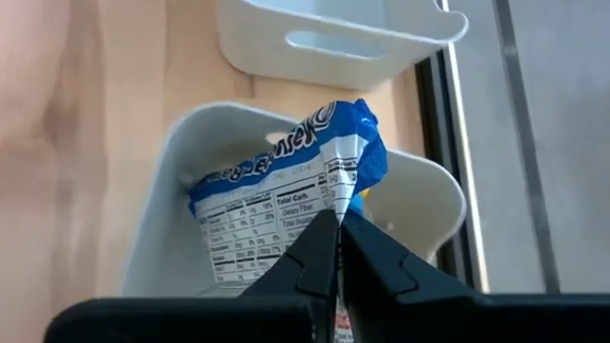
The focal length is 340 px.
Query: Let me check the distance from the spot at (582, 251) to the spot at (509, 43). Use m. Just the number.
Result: 0.94
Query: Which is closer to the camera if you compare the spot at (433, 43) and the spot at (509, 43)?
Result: spot at (433, 43)
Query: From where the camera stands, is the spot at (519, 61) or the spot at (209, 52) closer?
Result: spot at (209, 52)
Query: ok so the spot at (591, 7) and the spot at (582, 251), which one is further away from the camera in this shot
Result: spot at (591, 7)
